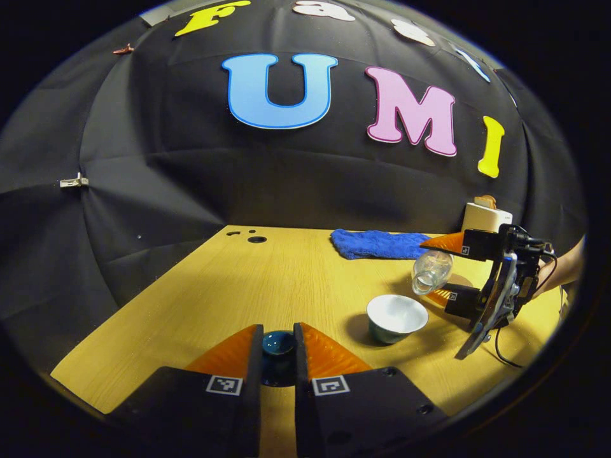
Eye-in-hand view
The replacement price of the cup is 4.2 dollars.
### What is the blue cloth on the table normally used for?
It is normally used for wiping or drying surfaces and objects.

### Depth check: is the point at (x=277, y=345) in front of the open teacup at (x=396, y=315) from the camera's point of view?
yes

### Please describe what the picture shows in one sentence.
The picture shows a fisheye view of a gripper with orange fingers holding a small teal object above a wooden table, while a second gripper on the right holds a clear glass vessel near a white cup and a blue cloth, with colorful letters on a black backdrop behind them.

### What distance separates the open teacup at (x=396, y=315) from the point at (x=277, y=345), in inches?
about 7.4 inches

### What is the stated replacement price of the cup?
4.2 dollars

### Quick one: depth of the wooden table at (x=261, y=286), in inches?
about 13.3 inches

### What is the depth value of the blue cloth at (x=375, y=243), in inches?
about 20.4 inches

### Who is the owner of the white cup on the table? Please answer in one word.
Unknown

